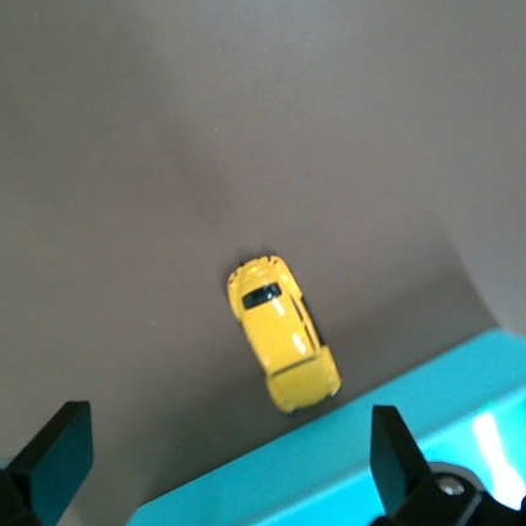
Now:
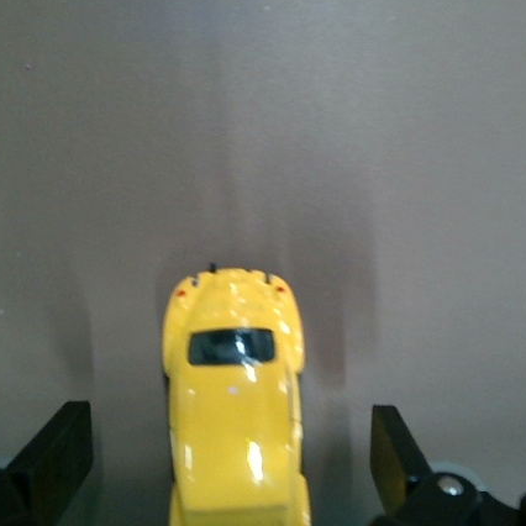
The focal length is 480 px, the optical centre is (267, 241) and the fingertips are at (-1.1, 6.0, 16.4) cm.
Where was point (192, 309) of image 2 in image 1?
[238, 286]
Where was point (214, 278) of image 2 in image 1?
[243, 268]
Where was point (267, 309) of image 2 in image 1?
[273, 273]
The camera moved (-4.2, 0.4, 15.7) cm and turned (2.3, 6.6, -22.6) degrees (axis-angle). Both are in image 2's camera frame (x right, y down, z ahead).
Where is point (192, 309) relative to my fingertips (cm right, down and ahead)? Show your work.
Same point in image 1: (238, 286)
Lens distortion: small
With the camera's turn undone = (238, 286) rotated by (-2.3, -6.6, 22.6) degrees = (164, 280)
Parallax in y = 280 - 309 = -29 px
Pixels from centre = 280 - 241 = 39 px
Depth = (focal length * move down - pixels from centre * move ahead) / parallax = (480 * 0.4 - 39 * 15.7) / (-29) = (192 - 612.3) / (-29) = -420.3 / (-29) = 14.5 cm
Right of the camera = (x - centre x) * depth / focal length = (192 - 267) * 14.5 / 480 = -2.3 cm
Down from the camera = (y - centre y) * depth / focal length = (309 - 241) * 14.5 / 480 = 2.1 cm
Offset = (right, down, depth) - fingertips = (-2.3, 2.1, 14.5) - (-1.1, 6.0, 16.4) = (-1.2, -3.9, -1.9) cm
Between the fingers? no
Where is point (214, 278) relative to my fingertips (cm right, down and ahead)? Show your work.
Same point in image 1: (243, 268)
Lens distortion: small
With the camera's turn undone = (243, 268) rotated by (-2.3, -6.6, 22.6) degrees = (176, 265)
Parallax in x = 176 - 214 = -38 px
Pixels from centre = 176 - 267 = -91 px
Depth = (focal length * move right - pixels from centre * move ahead) / parallax = (480 * (-4.2) - (-91) * 15.7) / (-38) = (-2016 - (-1428.7)) / (-38) = -587.3 / (-38) = 15.5 cm
Right of the camera = (x - centre x) * depth / focal length = (214 - 267) * 15.5 / 480 = -1.7 cm
Down from the camera = (y - centre y) * depth / focal length = (278 - 241) * 15.5 / 480 = 1.2 cm
Offset = (right, down, depth) - fingertips = (-1.7, 1.2, 15.5) - (-1.1, 6.0, 16.4) = (-0.6, -4.8, -0.9) cm
Between the fingers? no
